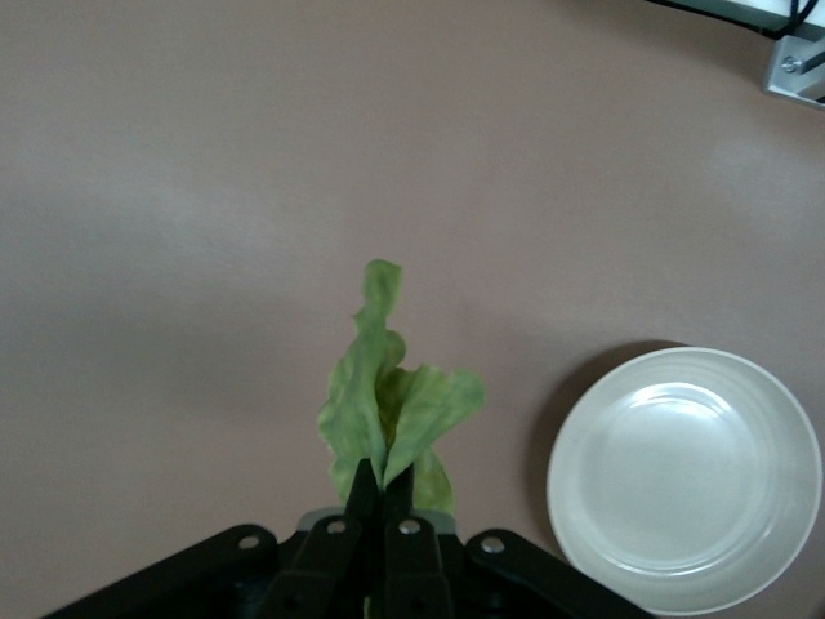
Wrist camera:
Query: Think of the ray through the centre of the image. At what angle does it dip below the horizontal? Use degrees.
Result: 87
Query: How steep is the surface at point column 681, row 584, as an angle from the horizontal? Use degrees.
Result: 29
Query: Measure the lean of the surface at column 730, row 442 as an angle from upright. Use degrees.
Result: 89
